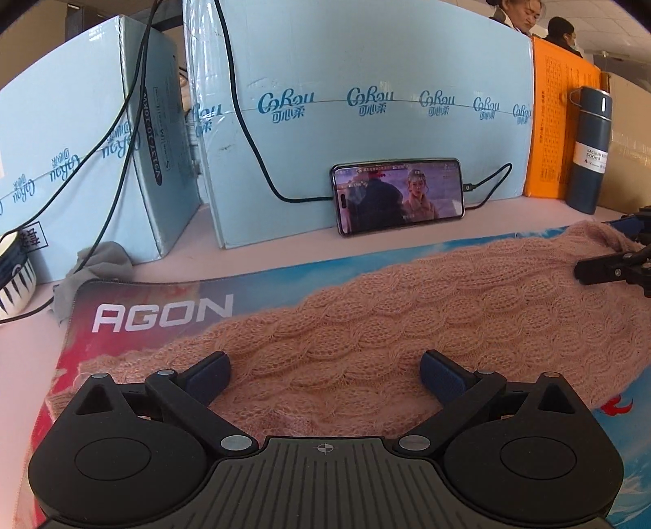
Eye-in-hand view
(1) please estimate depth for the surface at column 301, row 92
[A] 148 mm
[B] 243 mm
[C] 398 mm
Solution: B
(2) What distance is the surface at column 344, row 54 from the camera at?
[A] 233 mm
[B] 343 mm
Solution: A
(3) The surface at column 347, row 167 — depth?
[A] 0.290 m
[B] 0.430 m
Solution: A
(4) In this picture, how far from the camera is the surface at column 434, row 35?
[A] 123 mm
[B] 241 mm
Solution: B
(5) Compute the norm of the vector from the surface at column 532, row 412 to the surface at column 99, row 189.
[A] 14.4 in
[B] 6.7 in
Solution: A
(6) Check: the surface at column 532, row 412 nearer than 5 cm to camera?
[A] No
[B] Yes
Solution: A
